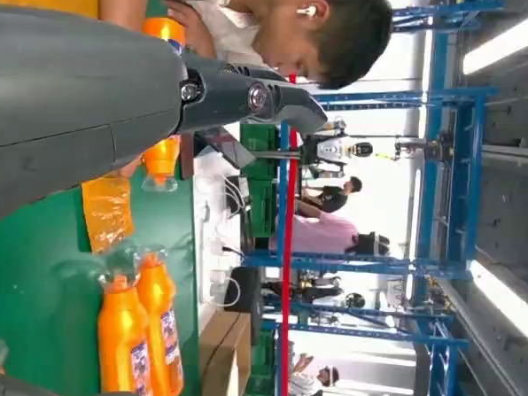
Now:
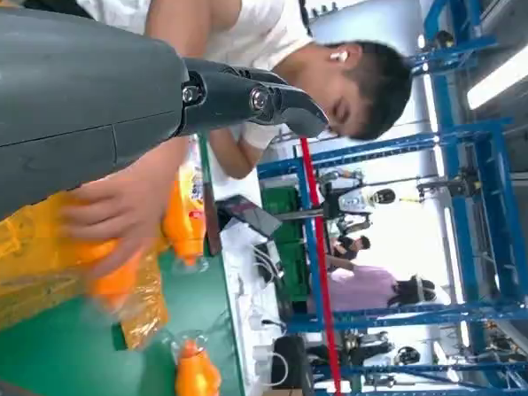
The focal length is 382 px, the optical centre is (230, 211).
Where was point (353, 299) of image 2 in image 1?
[313, 244]
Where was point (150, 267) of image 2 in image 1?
[120, 180]
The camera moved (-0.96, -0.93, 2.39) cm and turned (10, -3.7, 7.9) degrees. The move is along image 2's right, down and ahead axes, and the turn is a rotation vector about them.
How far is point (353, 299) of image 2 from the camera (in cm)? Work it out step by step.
In image 1: (313, 244)
Lens distortion: small
Without the rotation = (313, 244) rotated by (-10, 3.7, -7.9) degrees = (351, 300)
Parallax in x = 351 - 353 = -2 px, too small to triangulate
Depth ≈ 236.0 cm
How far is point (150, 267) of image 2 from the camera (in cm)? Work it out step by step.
In image 1: (120, 180)
Lens distortion: small
Without the rotation = (120, 180) rotated by (-10, 3.7, -7.9) degrees = (147, 260)
Parallax in y = 260 - 267 = -7 px, too small to triangulate
Depth ≈ 57.9 cm
